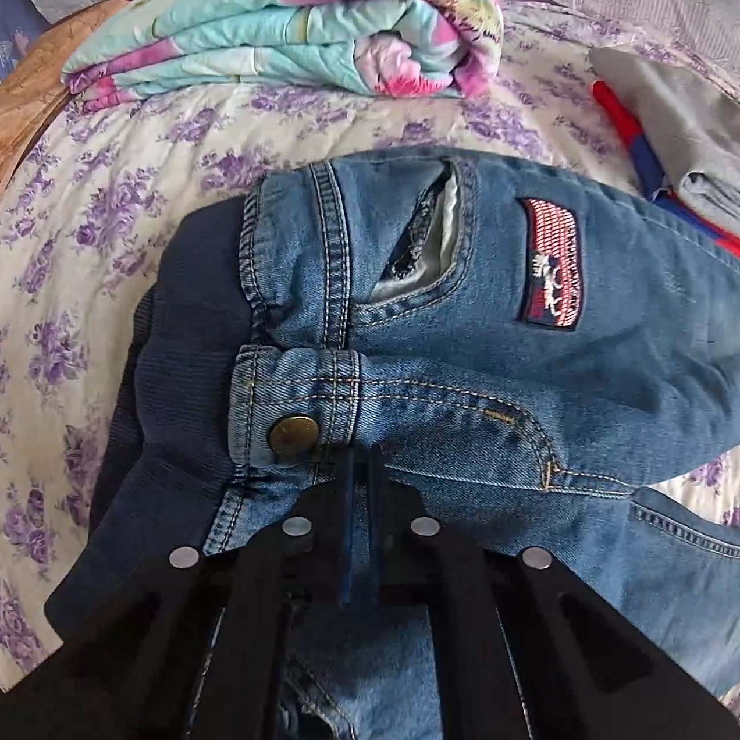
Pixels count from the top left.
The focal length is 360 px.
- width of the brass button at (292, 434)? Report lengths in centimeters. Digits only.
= 1.6
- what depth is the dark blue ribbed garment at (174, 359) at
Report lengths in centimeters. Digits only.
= 11.1
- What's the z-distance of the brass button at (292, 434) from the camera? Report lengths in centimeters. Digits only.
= 10.7
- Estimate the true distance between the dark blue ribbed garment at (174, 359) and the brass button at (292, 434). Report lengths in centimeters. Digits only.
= 4.9
